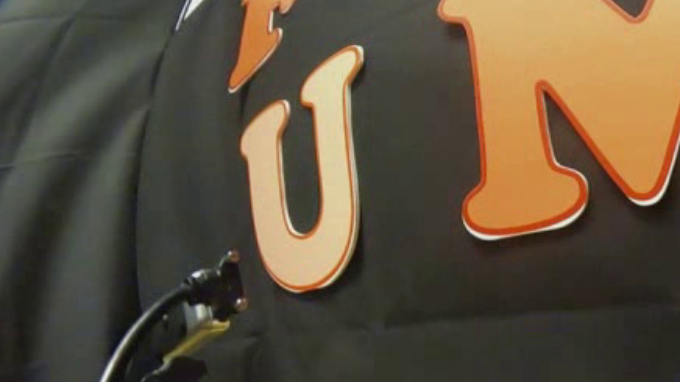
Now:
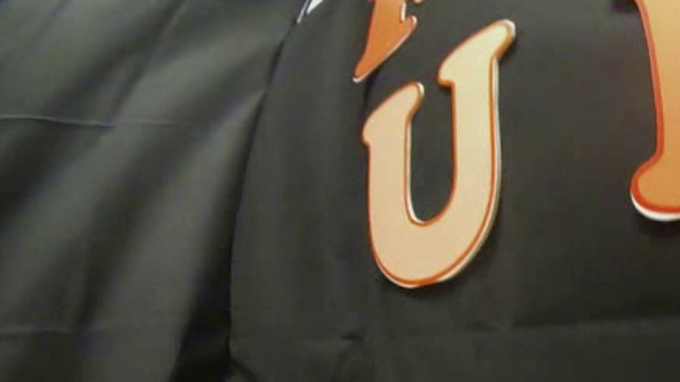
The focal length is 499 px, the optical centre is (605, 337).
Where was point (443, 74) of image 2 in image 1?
[305, 94]
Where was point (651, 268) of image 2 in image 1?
[486, 278]
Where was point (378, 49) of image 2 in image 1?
[249, 60]
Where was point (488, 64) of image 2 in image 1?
[342, 89]
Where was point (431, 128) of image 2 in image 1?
[298, 147]
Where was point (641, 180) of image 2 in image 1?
[470, 204]
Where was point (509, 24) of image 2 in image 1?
[358, 49]
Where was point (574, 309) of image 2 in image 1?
[429, 311]
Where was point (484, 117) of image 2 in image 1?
[340, 142]
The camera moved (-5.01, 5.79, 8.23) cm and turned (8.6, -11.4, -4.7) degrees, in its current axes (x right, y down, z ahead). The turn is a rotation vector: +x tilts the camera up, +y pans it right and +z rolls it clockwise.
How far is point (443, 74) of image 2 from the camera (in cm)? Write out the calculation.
Match in image 1: (305, 94)
Lens distortion: too large to triangulate
Depth: about 47.1 cm
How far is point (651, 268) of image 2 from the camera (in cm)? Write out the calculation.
Match in image 1: (486, 278)
Lens distortion: too large to triangulate
Depth: about 35.6 cm
